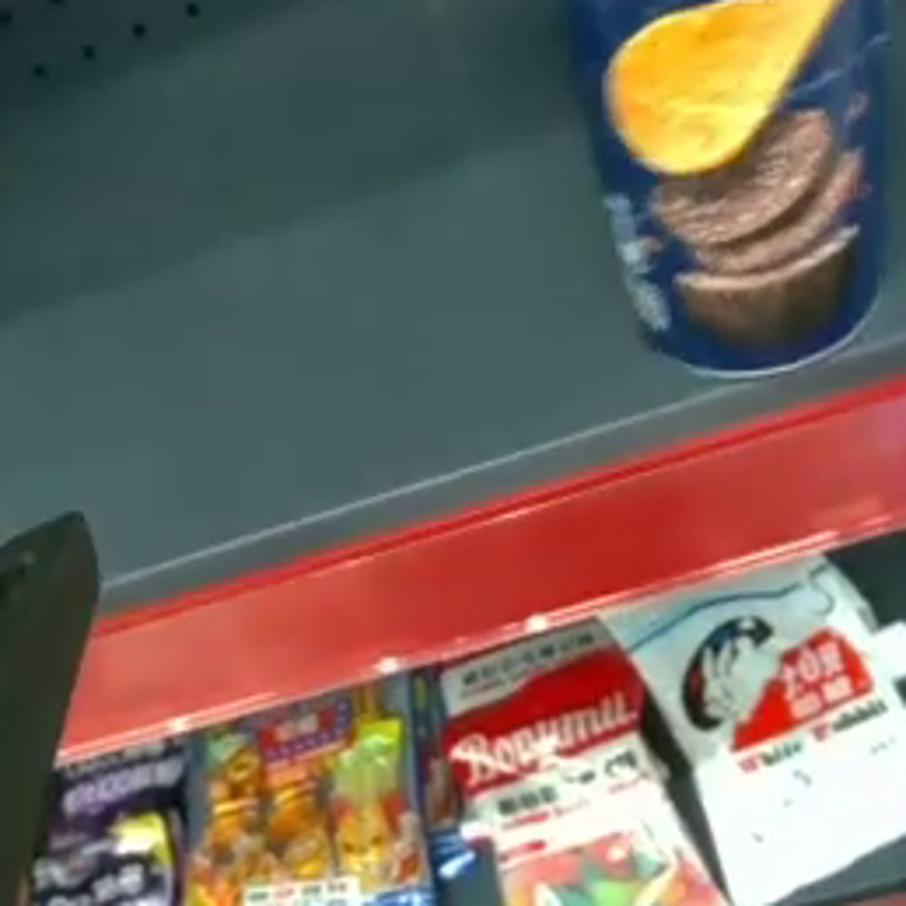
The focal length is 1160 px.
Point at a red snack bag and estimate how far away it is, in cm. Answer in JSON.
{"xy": [557, 778], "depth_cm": 65.6}
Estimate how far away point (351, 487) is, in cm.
30.8
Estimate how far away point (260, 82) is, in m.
0.449
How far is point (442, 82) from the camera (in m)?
0.406
